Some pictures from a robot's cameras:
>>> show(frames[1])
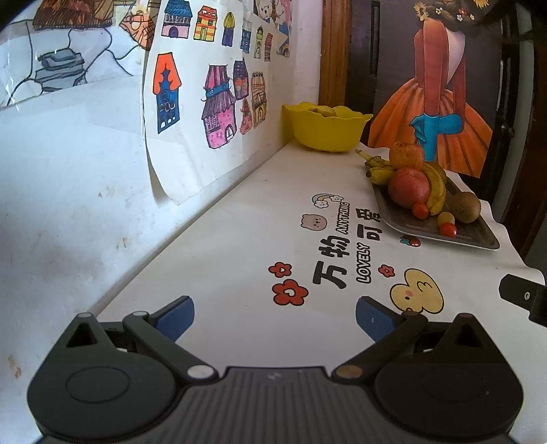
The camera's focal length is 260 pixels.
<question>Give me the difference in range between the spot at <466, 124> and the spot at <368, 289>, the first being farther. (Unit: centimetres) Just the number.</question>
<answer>53.7</answer>
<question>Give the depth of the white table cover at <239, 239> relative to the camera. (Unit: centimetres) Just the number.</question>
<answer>27.5</answer>
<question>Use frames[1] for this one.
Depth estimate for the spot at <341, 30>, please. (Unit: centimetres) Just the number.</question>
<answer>51.5</answer>
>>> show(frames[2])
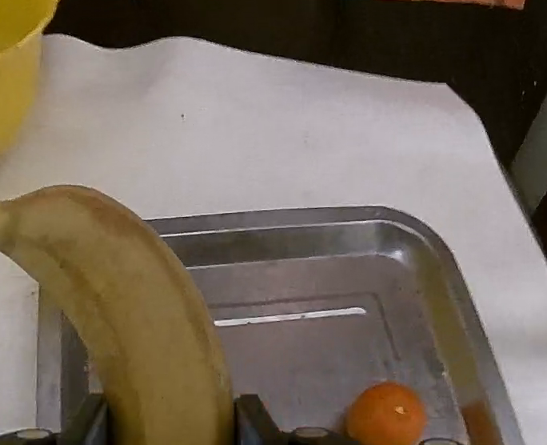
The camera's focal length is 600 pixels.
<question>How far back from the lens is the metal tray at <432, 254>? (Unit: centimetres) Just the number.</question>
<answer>30.4</answer>
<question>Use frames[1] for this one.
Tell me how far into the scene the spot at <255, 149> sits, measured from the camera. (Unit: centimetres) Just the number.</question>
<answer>44.3</answer>
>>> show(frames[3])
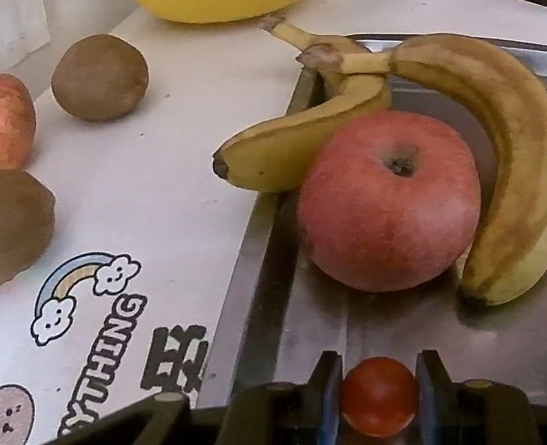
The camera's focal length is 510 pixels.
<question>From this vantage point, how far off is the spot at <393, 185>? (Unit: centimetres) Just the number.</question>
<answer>17.1</answer>
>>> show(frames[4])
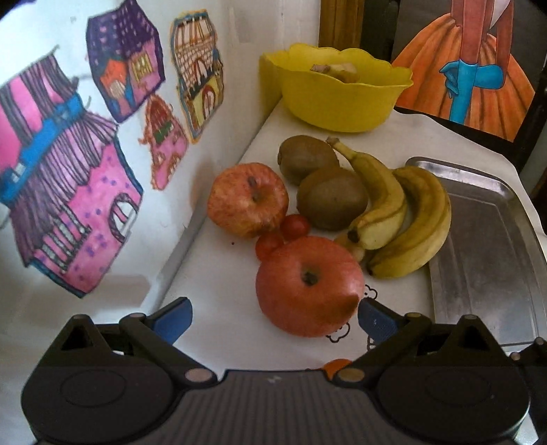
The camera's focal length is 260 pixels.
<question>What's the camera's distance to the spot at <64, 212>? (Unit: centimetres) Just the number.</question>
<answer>9.1</answer>
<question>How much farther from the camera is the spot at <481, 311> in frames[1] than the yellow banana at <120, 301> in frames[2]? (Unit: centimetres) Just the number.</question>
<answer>6.3</answer>
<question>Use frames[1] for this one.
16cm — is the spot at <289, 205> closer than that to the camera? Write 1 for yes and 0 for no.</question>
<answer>0</answer>
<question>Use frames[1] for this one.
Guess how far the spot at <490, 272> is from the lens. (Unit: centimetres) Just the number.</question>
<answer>23.7</answer>
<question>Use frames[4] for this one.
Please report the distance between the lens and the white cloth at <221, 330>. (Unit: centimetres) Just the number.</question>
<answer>17.8</answer>
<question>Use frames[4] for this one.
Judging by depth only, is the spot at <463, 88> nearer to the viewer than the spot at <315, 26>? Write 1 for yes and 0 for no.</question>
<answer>0</answer>
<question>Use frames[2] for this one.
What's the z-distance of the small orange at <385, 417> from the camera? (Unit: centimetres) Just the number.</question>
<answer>22.7</answer>
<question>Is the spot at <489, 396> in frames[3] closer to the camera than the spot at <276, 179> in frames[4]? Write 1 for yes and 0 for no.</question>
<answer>1</answer>
